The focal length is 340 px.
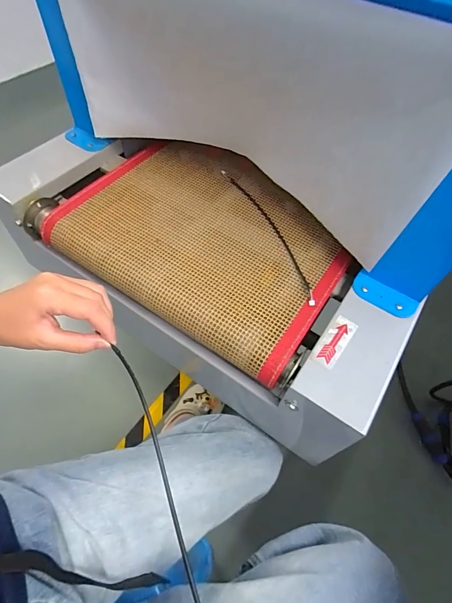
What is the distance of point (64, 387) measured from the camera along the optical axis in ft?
3.110

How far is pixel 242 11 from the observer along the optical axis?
34.5 cm

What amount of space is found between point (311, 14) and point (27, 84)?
195.4 cm

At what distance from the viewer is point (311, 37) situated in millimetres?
311

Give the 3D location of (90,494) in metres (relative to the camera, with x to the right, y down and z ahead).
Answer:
(-0.147, 0.209, 0.372)

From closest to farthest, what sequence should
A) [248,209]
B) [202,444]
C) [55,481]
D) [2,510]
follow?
[2,510], [55,481], [202,444], [248,209]

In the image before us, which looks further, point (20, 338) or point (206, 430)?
point (206, 430)

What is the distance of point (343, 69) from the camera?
318 mm

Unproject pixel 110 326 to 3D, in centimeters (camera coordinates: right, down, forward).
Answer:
(-9.8, 2.2, 29.2)

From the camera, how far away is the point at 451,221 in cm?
34.5

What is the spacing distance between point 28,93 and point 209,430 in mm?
2011

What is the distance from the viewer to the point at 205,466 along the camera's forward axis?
17.55 inches

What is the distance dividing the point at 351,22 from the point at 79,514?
509 millimetres

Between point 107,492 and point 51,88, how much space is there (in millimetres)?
1974

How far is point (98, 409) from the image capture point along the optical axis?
0.942 meters

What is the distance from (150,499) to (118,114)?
54.7 centimetres

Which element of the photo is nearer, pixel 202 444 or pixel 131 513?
pixel 131 513

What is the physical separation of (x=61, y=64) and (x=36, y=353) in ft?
2.324

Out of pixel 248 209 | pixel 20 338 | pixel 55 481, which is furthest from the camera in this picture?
pixel 248 209

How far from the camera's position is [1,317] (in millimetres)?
279

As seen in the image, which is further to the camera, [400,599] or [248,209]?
[248,209]

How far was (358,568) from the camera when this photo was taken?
0.365 m

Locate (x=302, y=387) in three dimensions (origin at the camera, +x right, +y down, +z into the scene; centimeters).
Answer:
(8.0, 9.0, 36.0)
